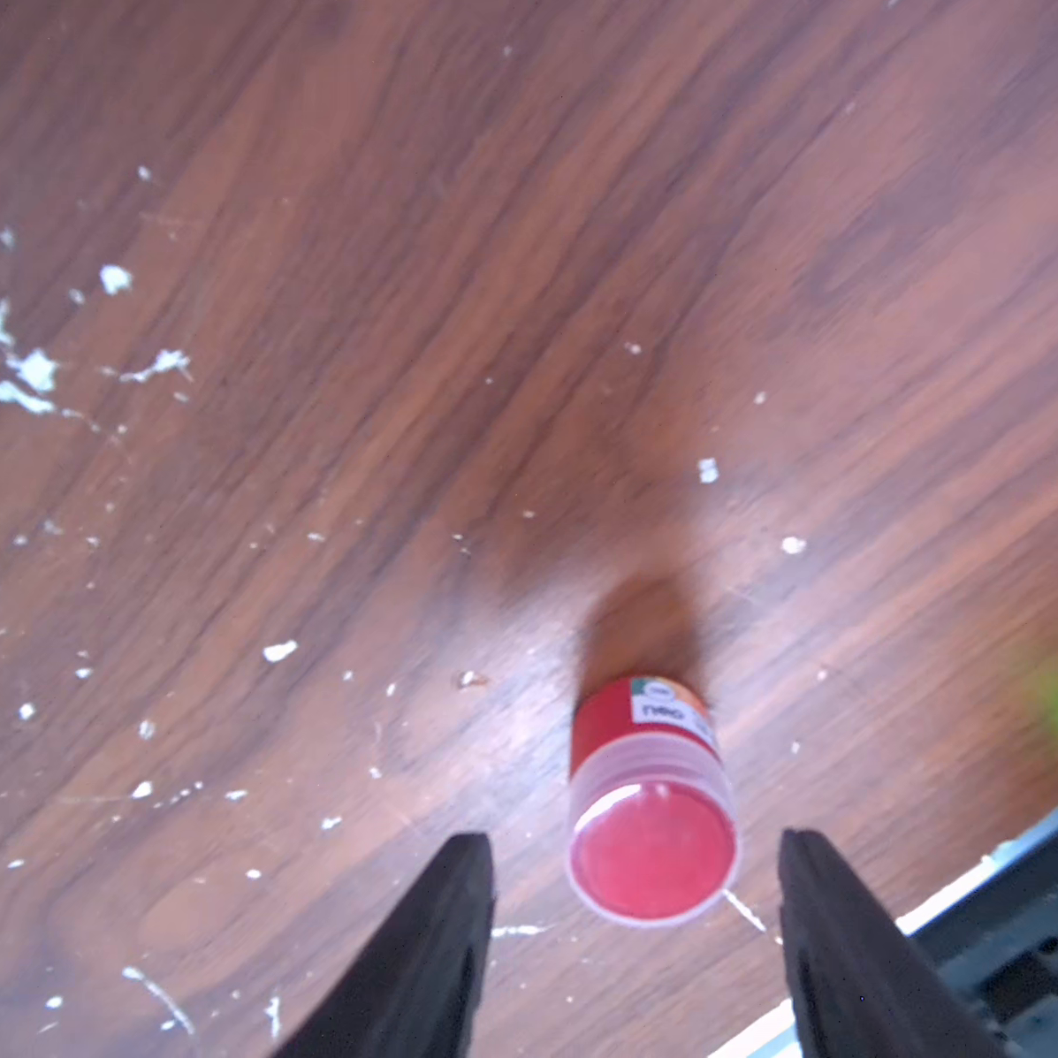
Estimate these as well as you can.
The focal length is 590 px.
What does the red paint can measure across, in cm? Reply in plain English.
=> Probably around 3.1 cm.
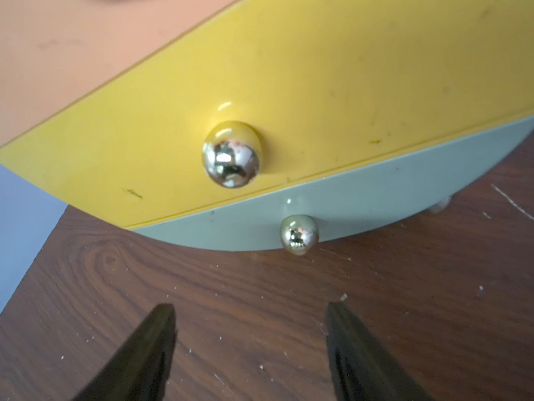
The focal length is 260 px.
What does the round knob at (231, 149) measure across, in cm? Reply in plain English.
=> Probably around 1.6 cm.
